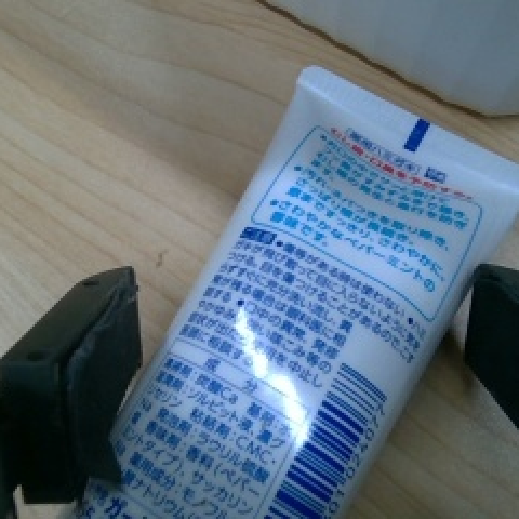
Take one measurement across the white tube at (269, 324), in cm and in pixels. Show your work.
Actual size ≈ 4.8 cm
Edges: (196, 285), (405, 397)
Size in pixels = √((405 − 196)² + (397 − 285)²) = 237 px
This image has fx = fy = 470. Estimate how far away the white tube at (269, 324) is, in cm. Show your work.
Distance from the camera = focal length × actual size ÷ size in pixels = 470 × 4.8 ÷ 237 = 9.5 cm
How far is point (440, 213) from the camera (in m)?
0.098
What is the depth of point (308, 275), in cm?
9.3
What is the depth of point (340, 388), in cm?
8.7
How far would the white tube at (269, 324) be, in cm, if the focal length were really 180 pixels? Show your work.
Distance from the camera = focal length × actual size ÷ size in pixels = 180 × 4.8 ÷ 237 = 3.6 cm
